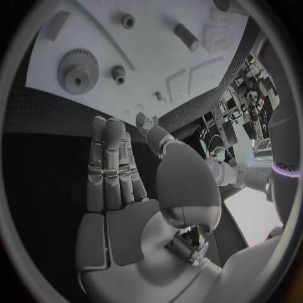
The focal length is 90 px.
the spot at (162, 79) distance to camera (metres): 0.165
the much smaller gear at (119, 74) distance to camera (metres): 0.101
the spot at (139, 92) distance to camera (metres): 0.179
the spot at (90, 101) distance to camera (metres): 0.135
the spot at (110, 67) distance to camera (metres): 0.099
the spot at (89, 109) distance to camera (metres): 0.155
